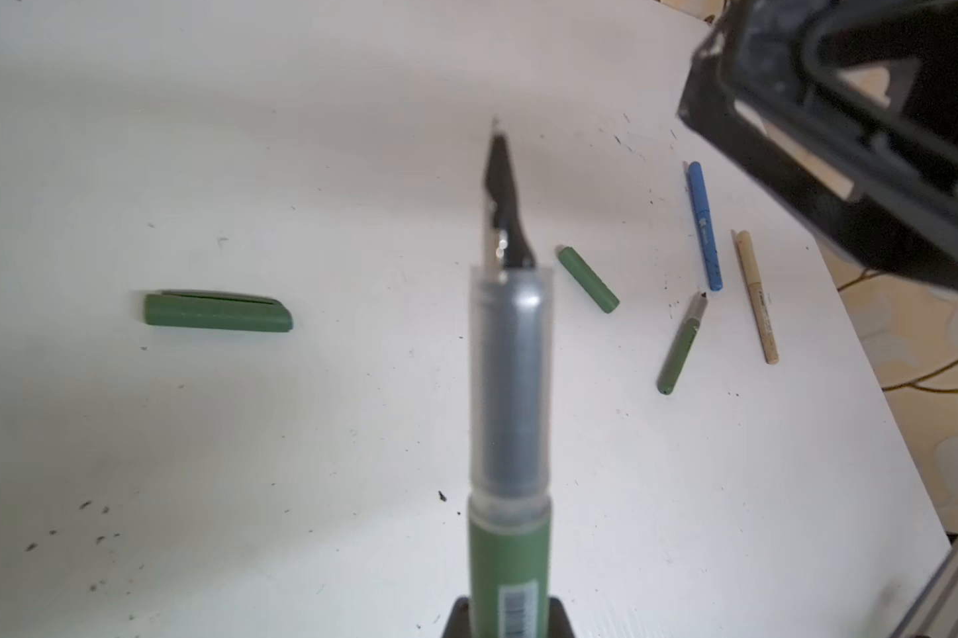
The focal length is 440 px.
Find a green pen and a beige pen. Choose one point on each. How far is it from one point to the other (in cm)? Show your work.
Green pen: pixel (684, 340), depth: about 37.1 cm
Beige pen: pixel (741, 237), depth: about 47.1 cm
Difference across the image: about 14.8 cm
Depth difference = 47.1 - 37.1 = 10.0 cm
Distance = sqrt(difference across the image^2 + depth difference^2) = sqrt(14.8^2 + 10.0^2) = 17.9 cm
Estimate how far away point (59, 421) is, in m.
0.175
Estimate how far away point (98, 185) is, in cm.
20.5
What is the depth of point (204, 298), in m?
0.206
